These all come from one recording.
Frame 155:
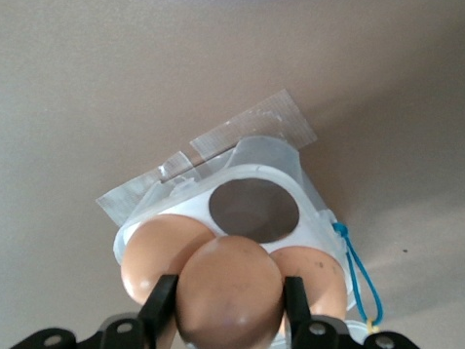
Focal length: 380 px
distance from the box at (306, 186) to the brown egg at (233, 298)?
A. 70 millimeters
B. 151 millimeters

A. 70 millimeters

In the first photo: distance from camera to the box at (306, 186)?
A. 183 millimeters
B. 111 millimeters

A. 183 millimeters

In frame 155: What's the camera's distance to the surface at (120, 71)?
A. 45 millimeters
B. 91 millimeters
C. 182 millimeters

C. 182 millimeters

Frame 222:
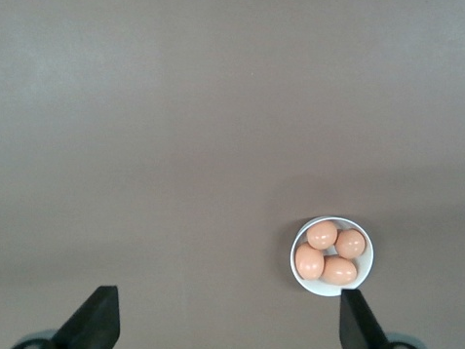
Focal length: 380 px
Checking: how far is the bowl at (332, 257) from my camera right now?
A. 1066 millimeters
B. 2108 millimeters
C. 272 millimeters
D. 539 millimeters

D. 539 millimeters

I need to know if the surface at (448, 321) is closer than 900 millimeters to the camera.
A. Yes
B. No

A. Yes

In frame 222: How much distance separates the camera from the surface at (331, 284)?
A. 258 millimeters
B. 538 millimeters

B. 538 millimeters

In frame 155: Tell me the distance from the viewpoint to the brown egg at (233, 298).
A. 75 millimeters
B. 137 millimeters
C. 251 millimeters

B. 137 millimeters

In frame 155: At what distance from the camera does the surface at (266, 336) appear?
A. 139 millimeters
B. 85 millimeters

A. 139 millimeters

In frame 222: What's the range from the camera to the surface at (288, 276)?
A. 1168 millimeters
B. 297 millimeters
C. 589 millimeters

C. 589 millimeters

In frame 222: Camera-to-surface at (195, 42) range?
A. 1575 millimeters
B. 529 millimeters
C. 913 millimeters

B. 529 millimeters

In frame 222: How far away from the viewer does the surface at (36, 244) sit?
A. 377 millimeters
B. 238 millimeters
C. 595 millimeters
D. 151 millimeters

C. 595 millimeters

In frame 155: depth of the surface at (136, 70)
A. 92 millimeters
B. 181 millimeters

B. 181 millimeters

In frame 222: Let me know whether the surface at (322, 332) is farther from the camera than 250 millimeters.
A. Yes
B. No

A. Yes

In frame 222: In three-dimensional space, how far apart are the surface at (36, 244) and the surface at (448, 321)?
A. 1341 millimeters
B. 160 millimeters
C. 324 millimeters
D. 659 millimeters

D. 659 millimeters

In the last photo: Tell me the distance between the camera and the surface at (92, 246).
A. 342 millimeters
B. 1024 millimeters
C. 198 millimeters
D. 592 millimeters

D. 592 millimeters

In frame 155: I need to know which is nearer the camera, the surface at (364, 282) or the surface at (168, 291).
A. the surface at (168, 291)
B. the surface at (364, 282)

A. the surface at (168, 291)

